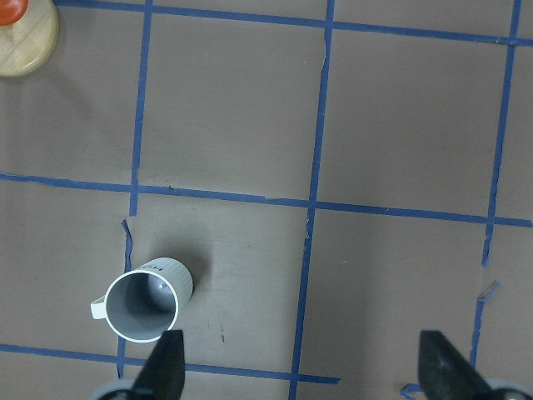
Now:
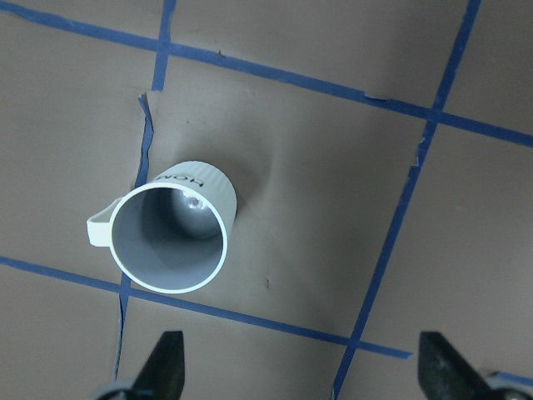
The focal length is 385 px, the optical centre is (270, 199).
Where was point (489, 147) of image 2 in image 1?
[351, 218]
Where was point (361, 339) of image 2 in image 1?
[299, 373]
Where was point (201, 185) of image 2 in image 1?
[160, 269]
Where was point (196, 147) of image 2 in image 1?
[161, 247]
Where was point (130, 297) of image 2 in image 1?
[125, 365]
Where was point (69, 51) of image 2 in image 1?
[75, 199]
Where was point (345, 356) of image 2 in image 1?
[290, 388]
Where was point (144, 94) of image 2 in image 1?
[124, 219]
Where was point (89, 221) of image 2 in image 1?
[91, 304]
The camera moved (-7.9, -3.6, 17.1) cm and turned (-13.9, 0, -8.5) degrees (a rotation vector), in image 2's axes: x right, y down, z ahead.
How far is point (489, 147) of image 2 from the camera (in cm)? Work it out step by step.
Match in image 1: (351, 218)
Lens distortion: small
With the camera's turn undone = (351, 218) rotated by (13.9, 0, 8.5) degrees = (355, 136)
Shift in x = 355 - 489 = -134 px
Pixels from centre = 355 - 270 = 85 px
Depth = (focal length * move right - pixels from centre * move ahead) / shift = (385 * (-7.9) - 85 * 17.1) / (-134) = (-3041.5 - 1453.5) / (-134) = -4495 / (-134) = 33.5 cm
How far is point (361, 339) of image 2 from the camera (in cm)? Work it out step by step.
Match in image 1: (299, 373)
Lens distortion: small
With the camera's turn undone = (299, 373) rotated by (13.9, 0, 8.5) degrees = (279, 272)
Shift in x = 279 - 361 = -82 px
Pixels from centre = 279 - 270 = 9 px
Depth = (focal length * move right - pixels from centre * move ahead) / shift = (385 * (-7.9) - 9 * 17.1) / (-82) = (-3041.5 - 153.9) / (-82) = -3195.4 / (-82) = 39.0 cm
